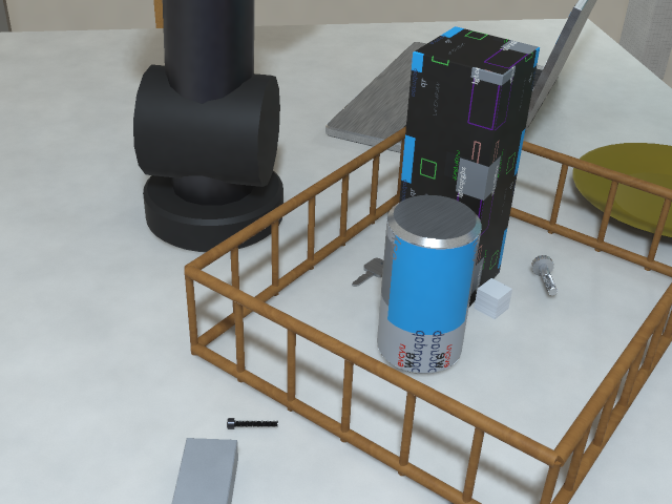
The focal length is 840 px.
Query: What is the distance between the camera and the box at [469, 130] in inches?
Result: 24.3
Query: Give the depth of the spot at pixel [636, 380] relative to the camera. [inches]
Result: 24.5
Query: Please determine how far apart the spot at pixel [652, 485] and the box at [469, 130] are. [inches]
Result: 10.8
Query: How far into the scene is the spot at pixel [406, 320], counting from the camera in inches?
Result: 23.9
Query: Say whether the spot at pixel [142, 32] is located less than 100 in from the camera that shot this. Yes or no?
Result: yes
